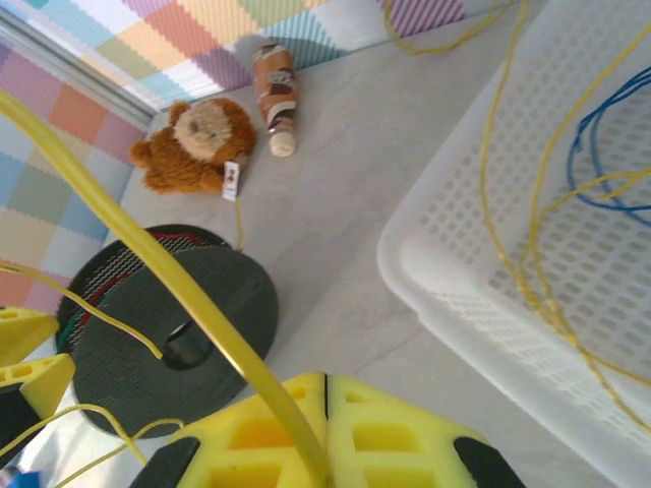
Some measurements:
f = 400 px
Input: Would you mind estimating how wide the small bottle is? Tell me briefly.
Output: 5.3 centimetres
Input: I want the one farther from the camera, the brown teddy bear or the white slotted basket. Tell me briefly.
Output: The brown teddy bear sits farther back.
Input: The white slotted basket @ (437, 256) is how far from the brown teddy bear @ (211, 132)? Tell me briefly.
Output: I get 37.6 centimetres.
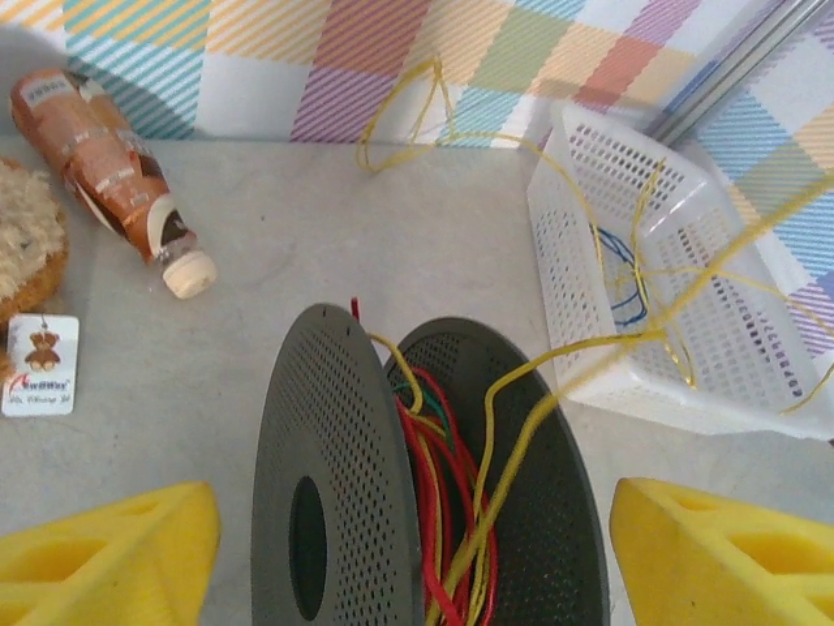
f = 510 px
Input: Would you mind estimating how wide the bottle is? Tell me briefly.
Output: 5.3 centimetres
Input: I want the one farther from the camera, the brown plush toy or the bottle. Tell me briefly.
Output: The bottle sits farther back.
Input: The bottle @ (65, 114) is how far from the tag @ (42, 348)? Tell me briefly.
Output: I get 15.0 centimetres.
